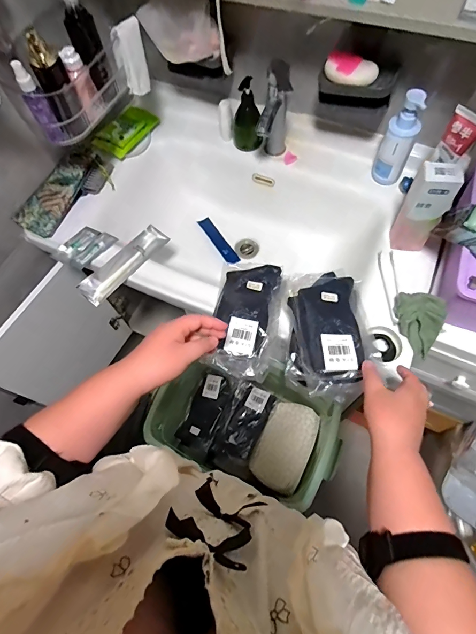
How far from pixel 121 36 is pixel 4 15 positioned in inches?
7.15

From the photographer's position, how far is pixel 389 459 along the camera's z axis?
0.376 metres

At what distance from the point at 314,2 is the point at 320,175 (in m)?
0.344

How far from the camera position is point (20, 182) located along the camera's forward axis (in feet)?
2.312

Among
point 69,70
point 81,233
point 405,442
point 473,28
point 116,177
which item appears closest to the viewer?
point 405,442

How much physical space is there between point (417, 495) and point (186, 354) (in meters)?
0.272

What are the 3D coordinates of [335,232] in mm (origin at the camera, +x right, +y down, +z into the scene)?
(233, -201, 857)

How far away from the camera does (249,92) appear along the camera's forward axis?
750 mm

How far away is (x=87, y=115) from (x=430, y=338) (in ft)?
2.352

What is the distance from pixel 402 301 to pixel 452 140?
0.904ft

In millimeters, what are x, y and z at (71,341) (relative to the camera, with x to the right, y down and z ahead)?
(-409, 61, 882)

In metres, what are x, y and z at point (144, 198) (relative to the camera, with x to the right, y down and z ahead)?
(-0.225, -0.286, 0.863)

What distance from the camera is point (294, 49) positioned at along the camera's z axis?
2.510 feet

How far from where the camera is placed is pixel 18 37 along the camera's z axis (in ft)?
2.023

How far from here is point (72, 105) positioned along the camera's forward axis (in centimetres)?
61.5

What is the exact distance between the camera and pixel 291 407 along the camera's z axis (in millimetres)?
860

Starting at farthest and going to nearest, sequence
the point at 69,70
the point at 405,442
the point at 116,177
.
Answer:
the point at 116,177
the point at 69,70
the point at 405,442

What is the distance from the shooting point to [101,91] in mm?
653

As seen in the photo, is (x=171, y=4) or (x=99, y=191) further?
(x=99, y=191)

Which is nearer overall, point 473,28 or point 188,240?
point 473,28

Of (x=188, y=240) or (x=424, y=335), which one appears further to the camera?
(x=188, y=240)

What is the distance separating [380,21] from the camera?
21.49 inches

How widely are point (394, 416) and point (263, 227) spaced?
60.8 centimetres
